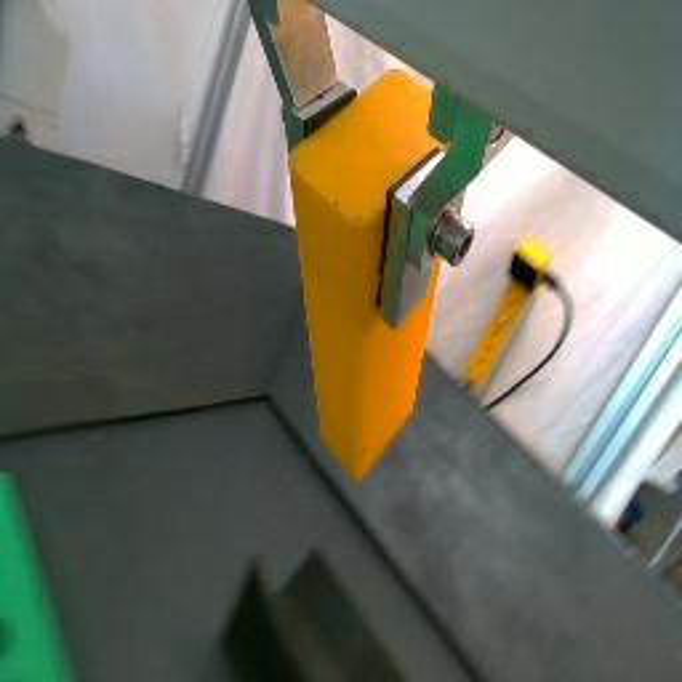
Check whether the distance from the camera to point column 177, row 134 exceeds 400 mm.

yes

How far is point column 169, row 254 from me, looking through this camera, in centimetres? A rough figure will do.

50 cm

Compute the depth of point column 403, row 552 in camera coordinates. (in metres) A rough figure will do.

0.50 m

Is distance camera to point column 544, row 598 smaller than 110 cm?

yes

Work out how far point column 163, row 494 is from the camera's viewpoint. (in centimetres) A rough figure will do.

41 cm

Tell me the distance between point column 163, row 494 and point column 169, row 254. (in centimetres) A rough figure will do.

21 cm

